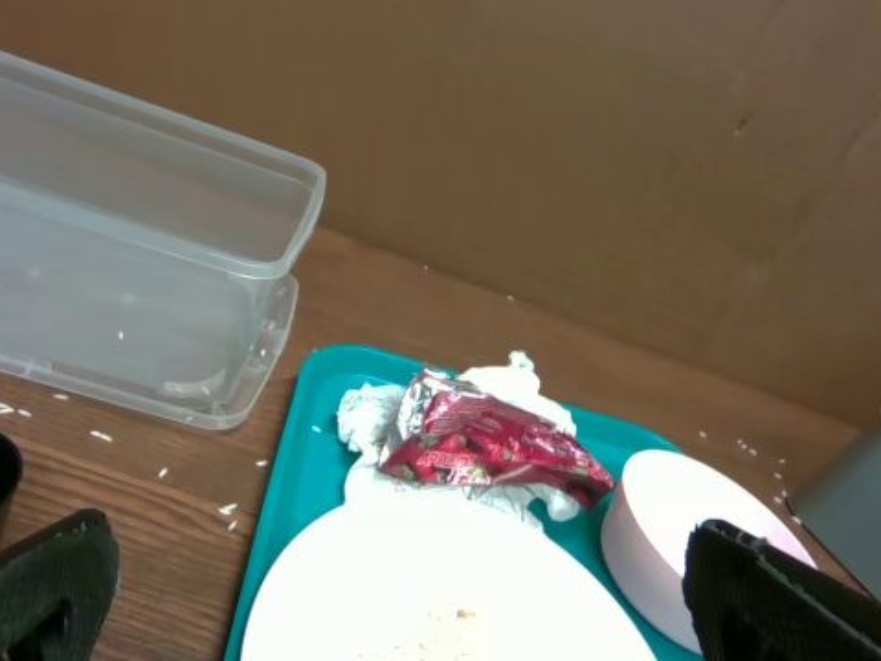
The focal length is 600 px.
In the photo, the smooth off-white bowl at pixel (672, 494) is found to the right of the gripper.
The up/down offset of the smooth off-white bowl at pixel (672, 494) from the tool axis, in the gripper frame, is 15.7 centimetres down.
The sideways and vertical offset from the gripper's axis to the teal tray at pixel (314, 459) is 5.0 centimetres left and 13.7 centimetres down.
